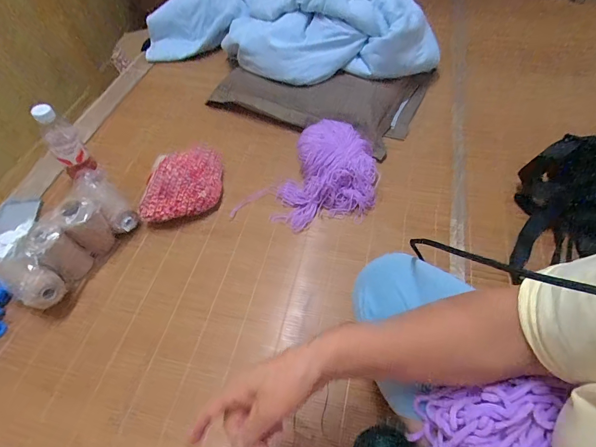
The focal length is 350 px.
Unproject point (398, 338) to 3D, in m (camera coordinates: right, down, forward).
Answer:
(0.096, 0.109, 0.331)

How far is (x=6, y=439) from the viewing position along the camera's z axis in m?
0.513

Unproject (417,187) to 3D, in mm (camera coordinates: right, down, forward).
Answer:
(270, -80, 777)

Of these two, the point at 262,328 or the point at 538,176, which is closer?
the point at 262,328

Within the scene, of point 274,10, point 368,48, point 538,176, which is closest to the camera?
point 538,176

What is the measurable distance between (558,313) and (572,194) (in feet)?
1.632

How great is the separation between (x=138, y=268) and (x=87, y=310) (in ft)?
0.340

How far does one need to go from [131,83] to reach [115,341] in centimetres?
66.3

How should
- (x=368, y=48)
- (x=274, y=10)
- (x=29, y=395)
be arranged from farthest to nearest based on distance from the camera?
1. (x=274, y=10)
2. (x=368, y=48)
3. (x=29, y=395)

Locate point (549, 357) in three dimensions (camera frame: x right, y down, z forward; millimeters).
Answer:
(218, 116, 295)

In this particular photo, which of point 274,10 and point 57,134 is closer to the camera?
point 57,134

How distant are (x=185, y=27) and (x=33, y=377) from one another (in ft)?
3.168

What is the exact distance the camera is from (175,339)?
0.575 m

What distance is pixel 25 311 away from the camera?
0.626 meters

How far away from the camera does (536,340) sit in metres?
0.302

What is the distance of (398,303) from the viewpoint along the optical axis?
17.73 inches

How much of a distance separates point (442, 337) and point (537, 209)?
500 mm

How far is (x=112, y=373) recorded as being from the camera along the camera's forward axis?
553 mm

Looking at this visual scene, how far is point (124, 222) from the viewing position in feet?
2.159

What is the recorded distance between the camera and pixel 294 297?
606 millimetres

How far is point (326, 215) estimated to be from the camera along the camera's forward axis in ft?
2.283

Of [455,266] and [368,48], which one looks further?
[368,48]

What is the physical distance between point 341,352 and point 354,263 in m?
0.324
